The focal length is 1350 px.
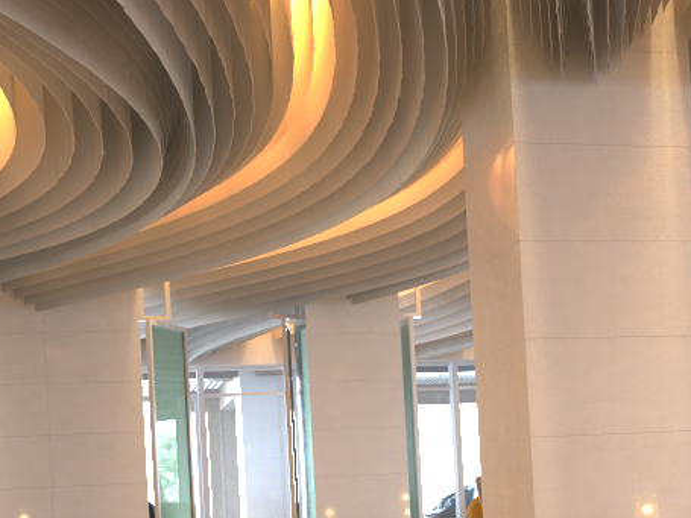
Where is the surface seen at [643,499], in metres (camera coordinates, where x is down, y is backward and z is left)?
(1.52, -8.41, -1.89)

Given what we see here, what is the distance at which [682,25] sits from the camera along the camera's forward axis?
904cm

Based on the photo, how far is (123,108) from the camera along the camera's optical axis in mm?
9939

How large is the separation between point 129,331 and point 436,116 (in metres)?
9.00

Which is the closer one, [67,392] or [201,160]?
[201,160]

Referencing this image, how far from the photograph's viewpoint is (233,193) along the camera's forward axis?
13.5 m

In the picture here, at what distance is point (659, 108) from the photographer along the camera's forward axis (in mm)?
8899

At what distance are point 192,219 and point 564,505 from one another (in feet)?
23.4

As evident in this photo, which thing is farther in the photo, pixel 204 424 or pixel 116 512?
pixel 204 424

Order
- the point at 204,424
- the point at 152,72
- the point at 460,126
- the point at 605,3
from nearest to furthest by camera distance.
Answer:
the point at 605,3 → the point at 152,72 → the point at 460,126 → the point at 204,424

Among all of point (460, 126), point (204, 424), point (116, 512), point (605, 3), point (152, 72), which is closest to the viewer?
point (605, 3)

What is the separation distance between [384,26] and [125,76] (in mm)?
2283

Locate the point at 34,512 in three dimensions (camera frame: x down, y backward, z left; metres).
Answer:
(3.18, -17.31, 3.86)

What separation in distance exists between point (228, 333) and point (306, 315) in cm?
372

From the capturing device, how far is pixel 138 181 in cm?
1196

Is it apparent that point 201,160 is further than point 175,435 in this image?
No

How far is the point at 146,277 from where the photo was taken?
16123 mm

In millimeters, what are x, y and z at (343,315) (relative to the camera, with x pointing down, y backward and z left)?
(743, -18110, 19)

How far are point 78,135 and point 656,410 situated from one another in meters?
5.98

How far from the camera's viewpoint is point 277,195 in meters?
13.2

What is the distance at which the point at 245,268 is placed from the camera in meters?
17.5

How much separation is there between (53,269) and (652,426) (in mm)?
9991

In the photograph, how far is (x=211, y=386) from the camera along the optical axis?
2532 centimetres
